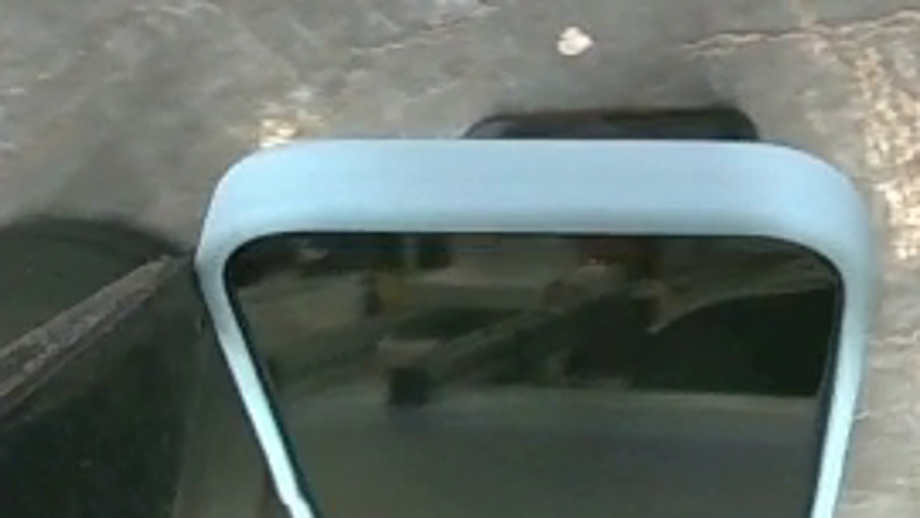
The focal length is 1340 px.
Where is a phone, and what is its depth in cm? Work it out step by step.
Position in the image: (533, 468)
Edges: (257, 434), (850, 434)
Span in the image = 850 - 257 = 593 px
Actual span ≈ 7.5 cm
Distance = focal length · actual span / span in the image = 1340 · 7.5 / 593 = 16.9 cm
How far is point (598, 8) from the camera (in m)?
0.315
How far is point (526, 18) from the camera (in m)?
0.316
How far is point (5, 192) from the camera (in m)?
0.325
